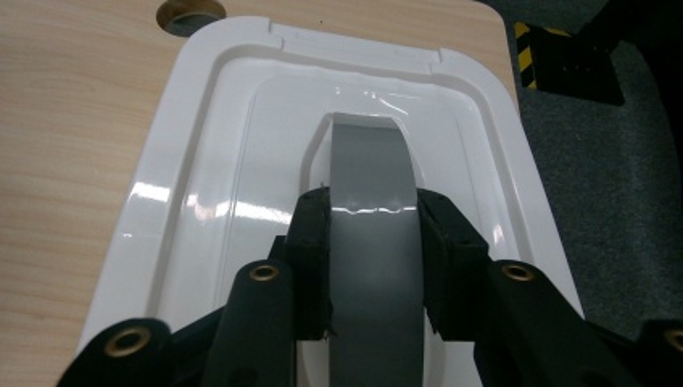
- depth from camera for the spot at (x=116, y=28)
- 0.25 m
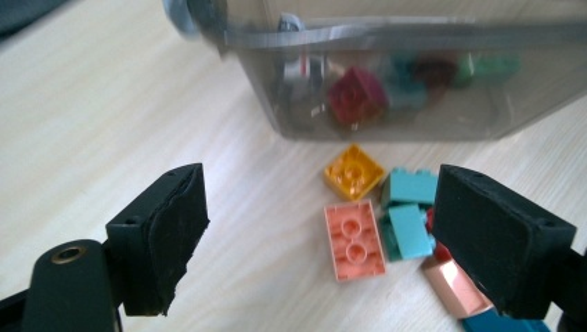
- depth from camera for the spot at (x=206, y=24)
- 0.13 m
